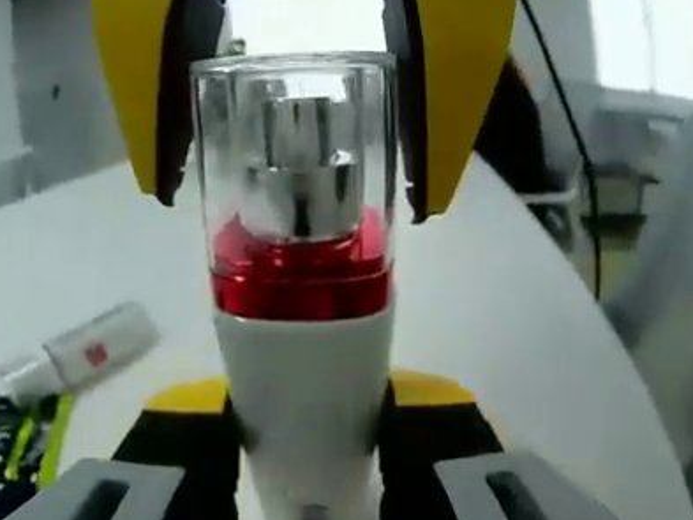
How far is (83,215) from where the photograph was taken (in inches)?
22.29

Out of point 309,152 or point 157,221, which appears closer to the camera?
point 309,152

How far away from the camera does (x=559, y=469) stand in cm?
13.9

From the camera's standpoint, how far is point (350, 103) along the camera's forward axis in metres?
0.06

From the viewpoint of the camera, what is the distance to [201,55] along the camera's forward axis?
0.06 metres

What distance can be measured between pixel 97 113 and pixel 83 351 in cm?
297.0

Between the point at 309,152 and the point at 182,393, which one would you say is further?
the point at 182,393

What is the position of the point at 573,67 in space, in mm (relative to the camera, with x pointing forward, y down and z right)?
(1845, -1126, 1501)

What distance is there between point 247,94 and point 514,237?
1.265 ft

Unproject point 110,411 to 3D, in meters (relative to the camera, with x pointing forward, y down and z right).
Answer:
(0.182, 0.098, -0.137)

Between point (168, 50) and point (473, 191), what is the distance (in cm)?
55.4

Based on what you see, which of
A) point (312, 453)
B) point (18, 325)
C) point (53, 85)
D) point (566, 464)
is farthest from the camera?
point (53, 85)

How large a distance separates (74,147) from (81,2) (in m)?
1.25

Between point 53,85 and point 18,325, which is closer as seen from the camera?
point 18,325

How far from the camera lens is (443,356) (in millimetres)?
232

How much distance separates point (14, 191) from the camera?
84.0 centimetres

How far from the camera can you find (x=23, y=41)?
203.9 cm

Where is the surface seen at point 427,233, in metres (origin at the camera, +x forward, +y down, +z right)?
(0.420, -0.028, 0.092)

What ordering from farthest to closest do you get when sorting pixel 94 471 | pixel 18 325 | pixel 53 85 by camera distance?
pixel 53 85
pixel 18 325
pixel 94 471

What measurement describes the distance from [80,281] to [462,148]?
0.41 m

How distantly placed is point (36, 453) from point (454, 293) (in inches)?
12.32

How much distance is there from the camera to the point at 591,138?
201.7 centimetres

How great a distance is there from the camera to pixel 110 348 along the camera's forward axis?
8.35 inches
